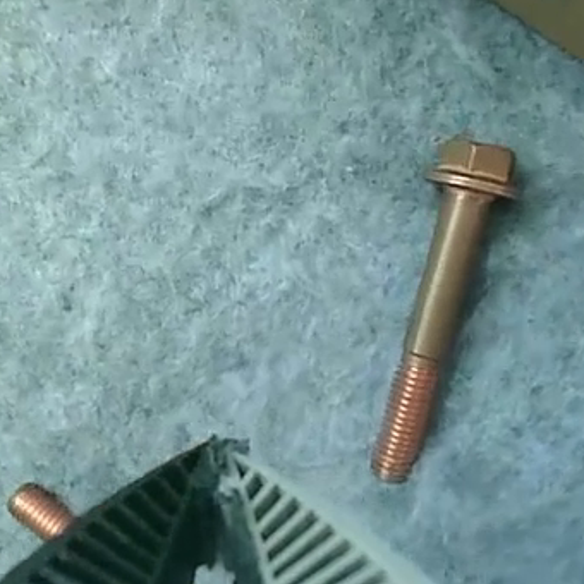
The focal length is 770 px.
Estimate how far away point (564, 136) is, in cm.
16.4
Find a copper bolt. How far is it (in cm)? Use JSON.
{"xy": [471, 172], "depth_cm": 15.5}
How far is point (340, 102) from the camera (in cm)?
17.3
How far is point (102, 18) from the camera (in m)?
0.182
